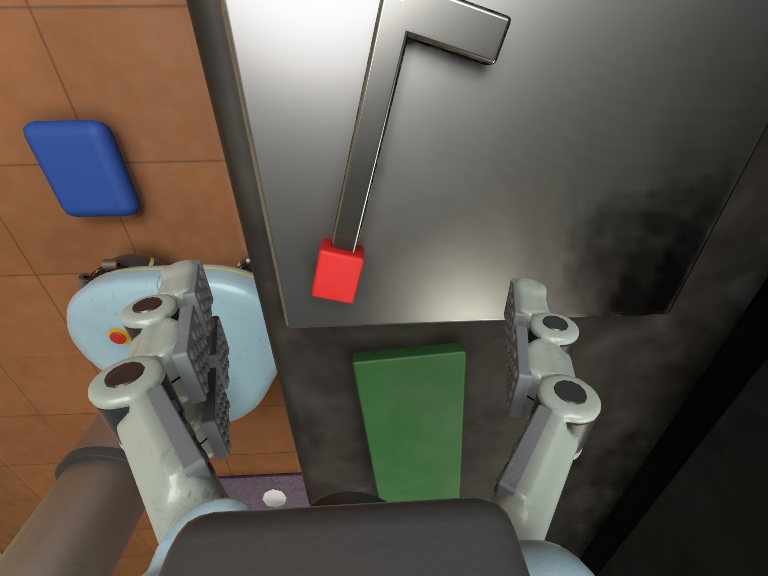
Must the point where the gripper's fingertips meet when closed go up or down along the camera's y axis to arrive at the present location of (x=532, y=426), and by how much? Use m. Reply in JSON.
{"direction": "down", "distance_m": 0.027}

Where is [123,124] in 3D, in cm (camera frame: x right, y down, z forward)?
(-59.9, -37.6, 81.0)

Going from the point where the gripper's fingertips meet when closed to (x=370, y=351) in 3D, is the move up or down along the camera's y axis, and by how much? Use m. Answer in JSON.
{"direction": "down", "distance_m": 0.040}

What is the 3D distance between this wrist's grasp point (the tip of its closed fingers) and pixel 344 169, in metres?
0.074

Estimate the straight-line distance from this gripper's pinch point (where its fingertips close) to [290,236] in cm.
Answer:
7.5

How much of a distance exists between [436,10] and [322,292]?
0.136 m

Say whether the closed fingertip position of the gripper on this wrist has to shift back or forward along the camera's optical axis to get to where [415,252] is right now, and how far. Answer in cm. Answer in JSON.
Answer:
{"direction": "forward", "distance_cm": 5.9}

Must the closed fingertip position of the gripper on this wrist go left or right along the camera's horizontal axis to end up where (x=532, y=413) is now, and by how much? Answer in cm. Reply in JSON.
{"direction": "right", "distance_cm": 4.7}

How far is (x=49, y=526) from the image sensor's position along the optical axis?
0.481 metres

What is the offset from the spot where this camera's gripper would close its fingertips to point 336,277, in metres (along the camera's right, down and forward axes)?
(-0.017, -0.011, 0.045)

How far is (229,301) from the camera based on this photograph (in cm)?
77.4

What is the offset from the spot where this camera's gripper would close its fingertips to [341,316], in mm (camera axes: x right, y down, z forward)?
(-19, 13, 82)

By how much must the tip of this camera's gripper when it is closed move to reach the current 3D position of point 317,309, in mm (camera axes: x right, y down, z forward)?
(-34, 8, 78)

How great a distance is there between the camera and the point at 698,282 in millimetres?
235

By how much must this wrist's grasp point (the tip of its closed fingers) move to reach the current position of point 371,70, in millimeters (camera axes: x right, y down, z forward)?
(3, -95, 0)

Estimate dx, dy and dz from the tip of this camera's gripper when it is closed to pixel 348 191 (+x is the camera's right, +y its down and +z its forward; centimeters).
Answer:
(-0.9, -5.3, 2.6)

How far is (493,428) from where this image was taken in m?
0.310

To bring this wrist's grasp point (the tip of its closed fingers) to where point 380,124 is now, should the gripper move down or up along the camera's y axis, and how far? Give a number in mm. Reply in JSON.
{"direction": "up", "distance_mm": 78}
